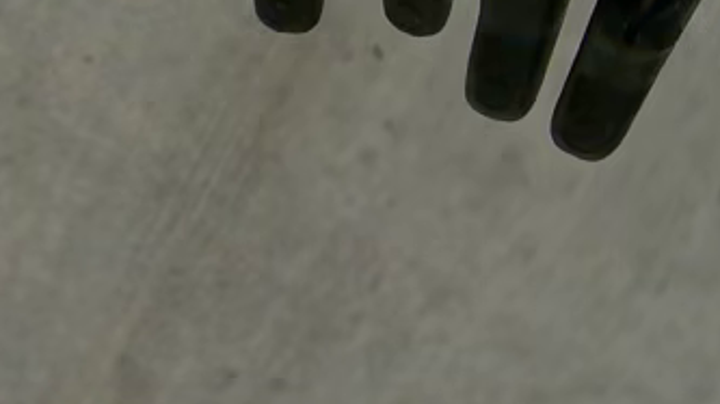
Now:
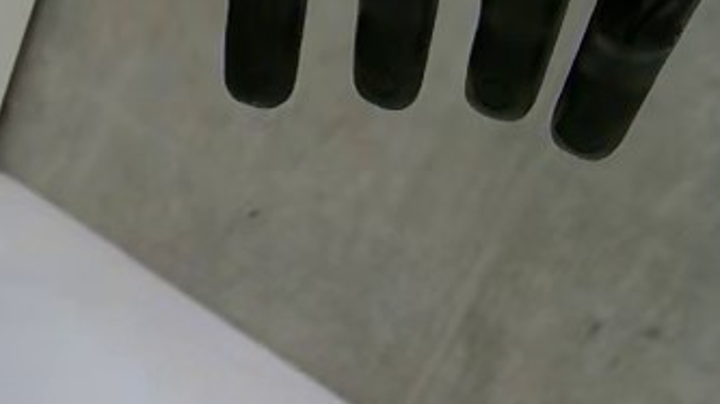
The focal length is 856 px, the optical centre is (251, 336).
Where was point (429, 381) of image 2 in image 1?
out of view
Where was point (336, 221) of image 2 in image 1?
out of view
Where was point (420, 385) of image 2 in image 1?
out of view
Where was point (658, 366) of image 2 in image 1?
out of view
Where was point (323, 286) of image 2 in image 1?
out of view
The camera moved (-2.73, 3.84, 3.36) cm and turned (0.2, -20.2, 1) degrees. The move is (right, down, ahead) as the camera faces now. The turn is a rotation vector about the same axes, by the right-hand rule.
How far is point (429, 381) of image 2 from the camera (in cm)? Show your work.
Same point in image 1: out of view, so can't triangulate
Estimated depth ~ 68.4 cm
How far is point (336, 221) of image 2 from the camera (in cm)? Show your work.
Same point in image 1: out of view, so can't triangulate
Estimated depth ~ 72.7 cm
